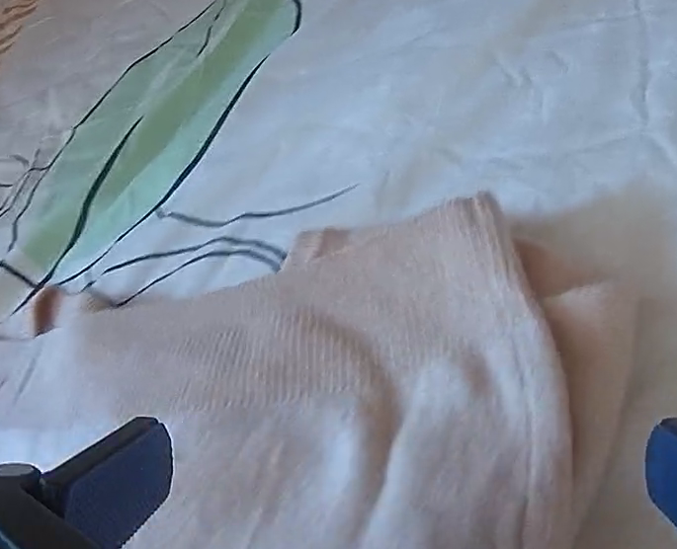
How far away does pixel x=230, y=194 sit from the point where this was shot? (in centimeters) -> 33.8 centimeters
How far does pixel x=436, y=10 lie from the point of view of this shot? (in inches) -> 13.6 inches
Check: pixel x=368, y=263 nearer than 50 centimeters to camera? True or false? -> true
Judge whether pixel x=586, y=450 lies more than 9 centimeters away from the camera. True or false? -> true
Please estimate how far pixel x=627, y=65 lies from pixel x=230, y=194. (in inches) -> 7.2 inches
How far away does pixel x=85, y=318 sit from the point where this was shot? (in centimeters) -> 30.3 centimeters
